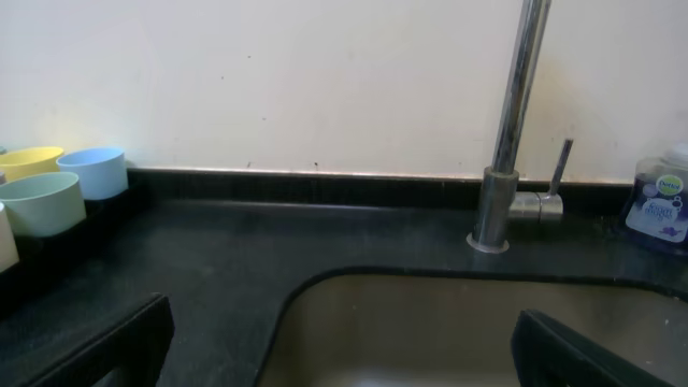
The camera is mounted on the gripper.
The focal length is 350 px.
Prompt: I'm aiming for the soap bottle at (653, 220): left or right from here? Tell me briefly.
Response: Should be right.

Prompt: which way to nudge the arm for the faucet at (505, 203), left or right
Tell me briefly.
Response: It's right for the faucet at (505, 203).

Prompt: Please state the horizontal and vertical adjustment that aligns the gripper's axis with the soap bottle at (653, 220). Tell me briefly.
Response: The gripper should go 33.9 cm right and 13.0 cm down.

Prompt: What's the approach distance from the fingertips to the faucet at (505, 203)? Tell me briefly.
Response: Approximately 25.8 cm.

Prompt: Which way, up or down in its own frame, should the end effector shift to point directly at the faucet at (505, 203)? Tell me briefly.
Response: Move down.

